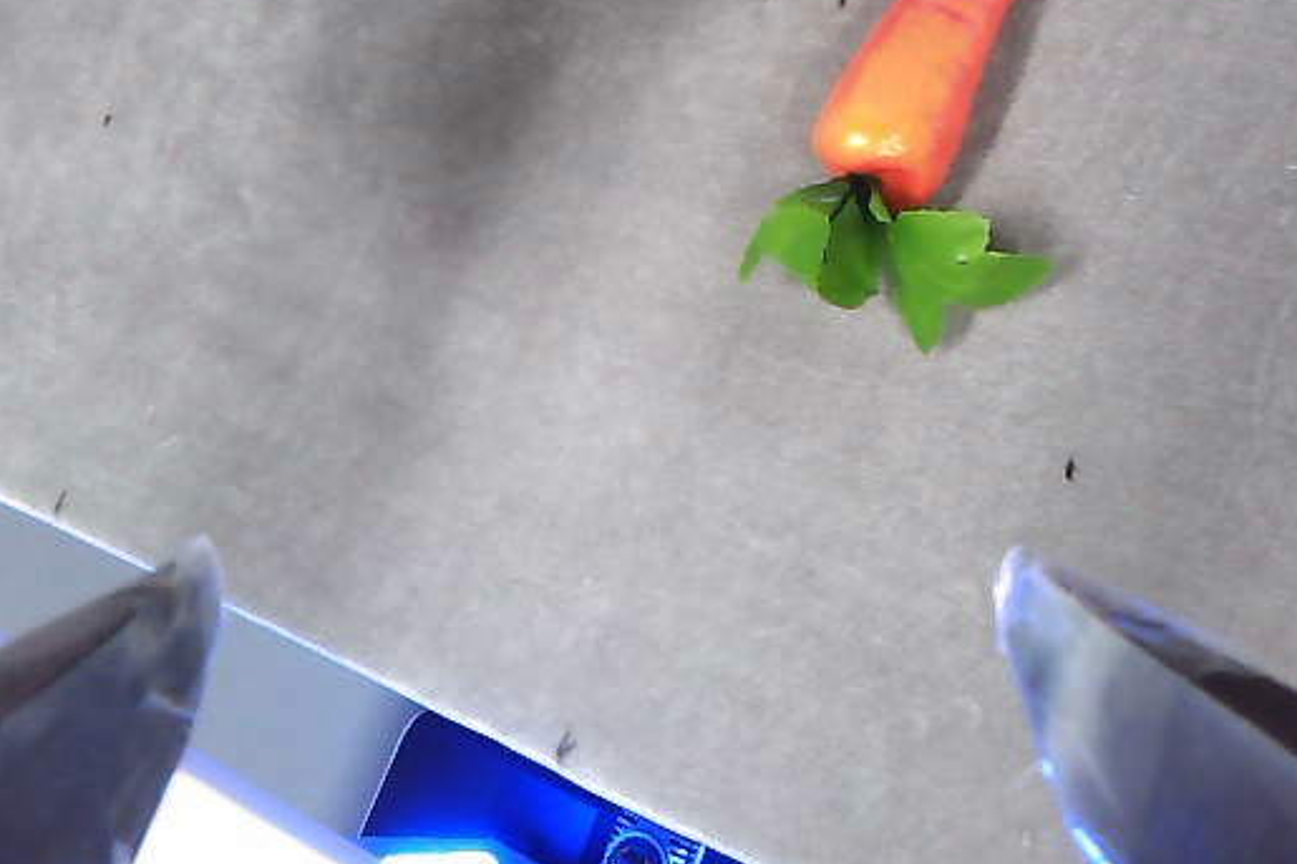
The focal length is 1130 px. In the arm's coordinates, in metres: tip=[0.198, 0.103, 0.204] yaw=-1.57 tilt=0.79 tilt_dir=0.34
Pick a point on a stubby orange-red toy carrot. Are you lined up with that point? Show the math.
Stubby orange-red toy carrot: pixel (887, 137)
Going straight down, the gripper lands at: (841, 702)
Error right in the picture ≈ 0.027 m
Error up in the picture ≈ 0.147 m
Picture right, in the arm's axes = (cos(yaw), sin(yaw)) = (cos(-1.57), sin(-1.57)) = (0.001, -1.000)
Picture up, in the arm's axes = (-sin(yaw), cos(yaw)) = (1.000, 0.001)
Move = error right · picture right + error up · picture up = 0.027 · (0.001, -1.000) + 0.147 · (1.000, 0.001) = (0.147, -0.027) m
Goal = tip + move = (0.198, 0.103) + (0.147, -0.027) = (0.345, 0.076) m
Length of the move = √(0.147² + (-0.027)²) = 0.149 m
Lined up (within 0.02 m)? 0.149 ≥ 0.02, so no
